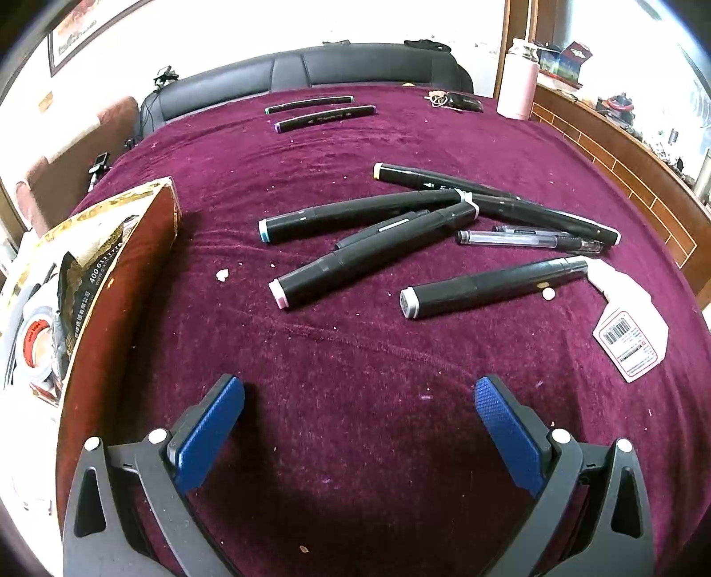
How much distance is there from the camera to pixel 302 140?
27.0cm

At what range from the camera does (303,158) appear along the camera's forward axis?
241mm

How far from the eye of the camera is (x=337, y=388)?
115 mm

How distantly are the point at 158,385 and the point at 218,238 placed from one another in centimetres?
10.9

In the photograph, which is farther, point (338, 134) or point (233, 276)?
point (338, 134)

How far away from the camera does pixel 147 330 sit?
0.422 ft

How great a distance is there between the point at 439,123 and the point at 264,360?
378 mm

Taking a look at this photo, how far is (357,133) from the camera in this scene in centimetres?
28.0

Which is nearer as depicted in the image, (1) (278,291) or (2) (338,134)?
(1) (278,291)

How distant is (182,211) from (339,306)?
17.7 cm

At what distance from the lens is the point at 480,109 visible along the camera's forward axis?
37.3 cm

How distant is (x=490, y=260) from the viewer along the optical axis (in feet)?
0.527

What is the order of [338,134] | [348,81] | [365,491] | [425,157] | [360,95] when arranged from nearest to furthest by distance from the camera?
[365,491], [425,157], [338,134], [360,95], [348,81]

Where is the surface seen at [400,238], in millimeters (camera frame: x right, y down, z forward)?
(25, -37, 154)

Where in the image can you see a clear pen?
(529, 240)

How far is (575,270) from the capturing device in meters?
0.147

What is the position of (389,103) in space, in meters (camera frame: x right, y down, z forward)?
(0.055, -0.336, 0.371)

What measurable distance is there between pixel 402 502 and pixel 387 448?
0.025 meters
